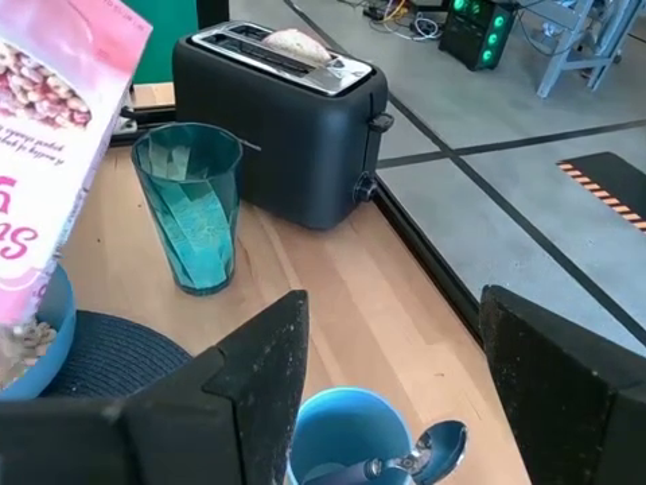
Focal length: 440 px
Prompt: Would a gripper entering from the left border of the photo reach the cup near (187, 155) sooner than one entering from the right border?
Response: Yes

Prompt: Which way do you tap the black toaster near (300, 109), right or left in this view, to close the gap between it and the cup near (187, 155)?
Response: Left

Prompt: If they were matching objects, which would take up more pixels in this wrist-camera shot, the cup near (187, 155) or the metal spoon near (432, 460)?
Response: The metal spoon

Prompt: Someone behind the camera has a finger on the black toaster near (300, 109). Should I tell them to slide it left or right to reach the metal spoon near (432, 460)?
Response: Right

Prompt: Turn the image a quarter turn counterclockwise. Which of the metal spoon near (432, 460) or the cup near (187, 155) would then be further left?
Response: The cup

Prompt: Does the left side of the frame lie nearer to the metal spoon near (432, 460) than the right side does?
Response: No

